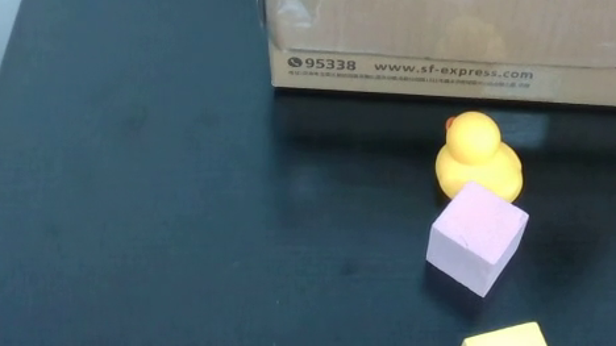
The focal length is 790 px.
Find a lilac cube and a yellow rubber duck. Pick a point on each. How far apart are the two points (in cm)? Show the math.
Lilac cube: at (474, 236), depth ≈ 40.0 cm
Yellow rubber duck: at (474, 155), depth ≈ 43.8 cm
Offset across the image ≈ 3.8 cm
Depth offset = 43.8 - 40.0 = 3.8 cm
Straight-line distance = √(offset across the image² + depth offset²) = √(3.8² + 3.8²) = 5.4 cm
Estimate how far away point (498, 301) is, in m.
0.41
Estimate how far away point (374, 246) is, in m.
0.43
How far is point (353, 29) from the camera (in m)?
0.45
